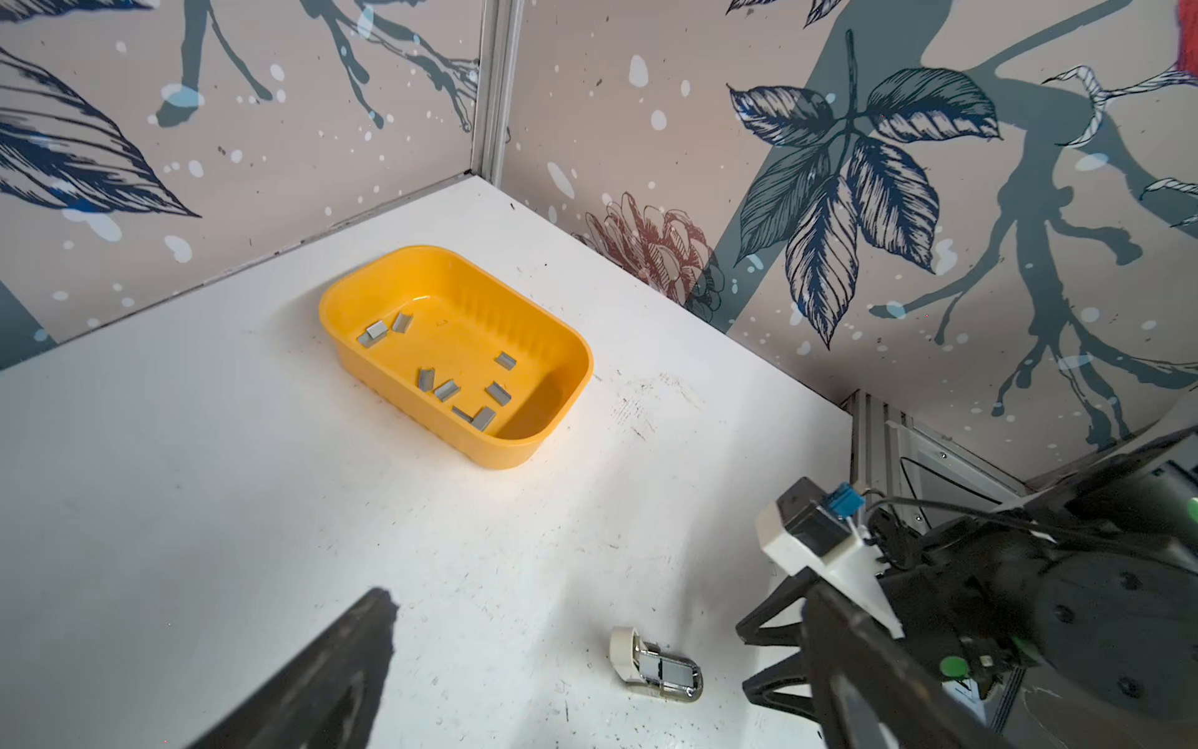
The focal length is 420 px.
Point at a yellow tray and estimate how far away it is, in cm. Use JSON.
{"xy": [476, 321], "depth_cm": 49.8}
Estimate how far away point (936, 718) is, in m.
0.06
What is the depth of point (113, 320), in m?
0.40
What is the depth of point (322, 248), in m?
0.51
